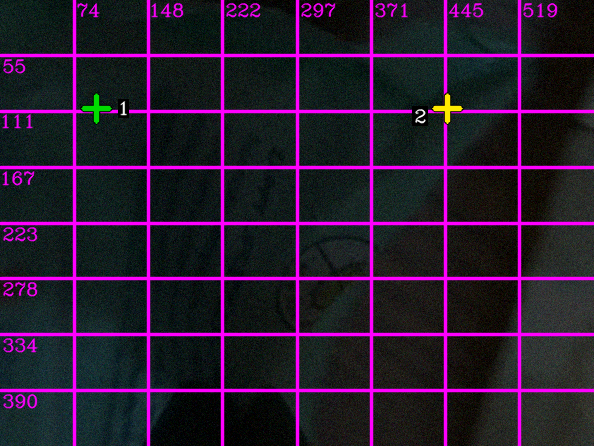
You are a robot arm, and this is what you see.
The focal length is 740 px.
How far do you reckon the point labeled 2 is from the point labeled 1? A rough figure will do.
My estimate is 5 cm.
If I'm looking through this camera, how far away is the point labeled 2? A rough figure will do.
That's 12 cm.
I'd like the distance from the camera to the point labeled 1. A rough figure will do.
The point labeled 1 sits about 10 cm away.
